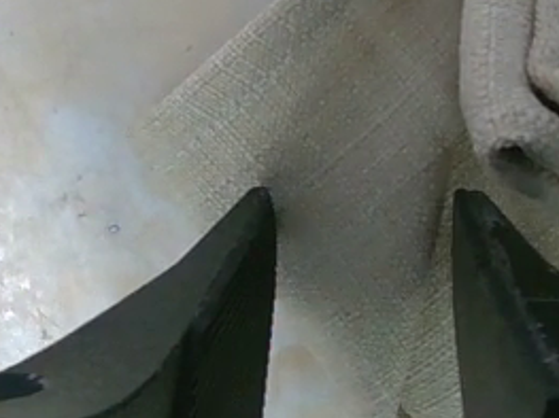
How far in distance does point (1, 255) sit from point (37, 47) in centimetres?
3.9

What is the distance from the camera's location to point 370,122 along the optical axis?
16.0 cm

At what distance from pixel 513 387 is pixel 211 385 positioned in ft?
0.090

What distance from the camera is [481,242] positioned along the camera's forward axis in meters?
0.118

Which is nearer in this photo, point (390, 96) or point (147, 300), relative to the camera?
point (147, 300)

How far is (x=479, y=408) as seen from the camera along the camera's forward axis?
10.7 cm

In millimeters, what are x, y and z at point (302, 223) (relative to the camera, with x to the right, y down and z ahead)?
(5, 2, 167)

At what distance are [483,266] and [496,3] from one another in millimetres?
35

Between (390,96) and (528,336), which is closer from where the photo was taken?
(528,336)

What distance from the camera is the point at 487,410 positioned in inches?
3.99

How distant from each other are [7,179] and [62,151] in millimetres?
11

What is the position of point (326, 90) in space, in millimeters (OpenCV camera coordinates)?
(8, -21, 160)

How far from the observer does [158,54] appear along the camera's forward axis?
0.548 feet

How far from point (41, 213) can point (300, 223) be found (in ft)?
0.156

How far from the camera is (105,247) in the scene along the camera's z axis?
0.174 m

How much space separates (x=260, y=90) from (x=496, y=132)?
0.062m

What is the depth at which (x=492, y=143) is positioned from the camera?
10.8 cm

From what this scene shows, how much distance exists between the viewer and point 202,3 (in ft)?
0.541

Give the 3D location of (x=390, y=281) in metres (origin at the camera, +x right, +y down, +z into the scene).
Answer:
(0.020, 0.013, 0.166)

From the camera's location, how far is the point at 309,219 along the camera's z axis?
166 mm
